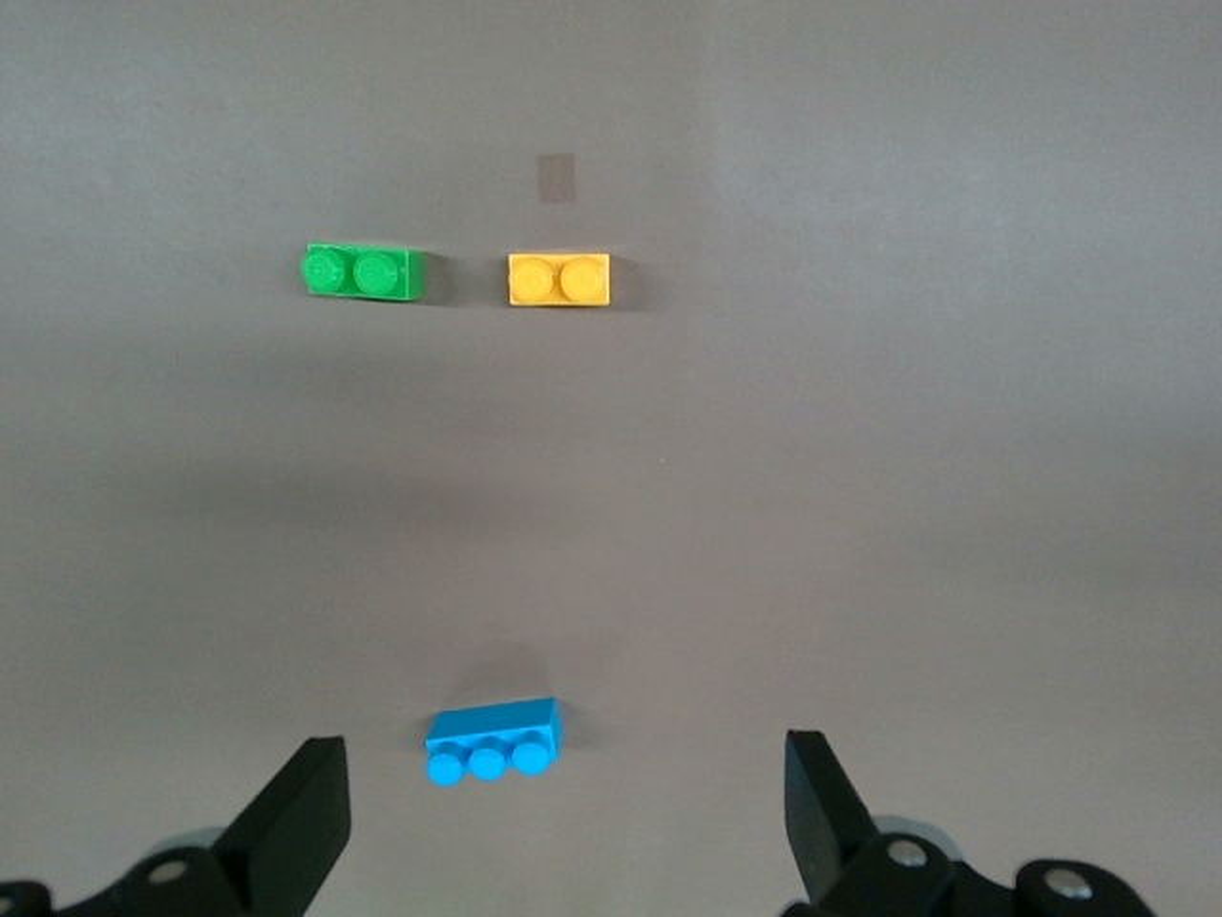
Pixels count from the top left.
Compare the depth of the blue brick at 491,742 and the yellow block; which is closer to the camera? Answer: the yellow block
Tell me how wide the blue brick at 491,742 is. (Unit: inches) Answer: ~2.2 inches
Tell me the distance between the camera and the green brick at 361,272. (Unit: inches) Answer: ~17.4 inches
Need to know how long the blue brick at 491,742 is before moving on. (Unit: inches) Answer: ~4.0 inches
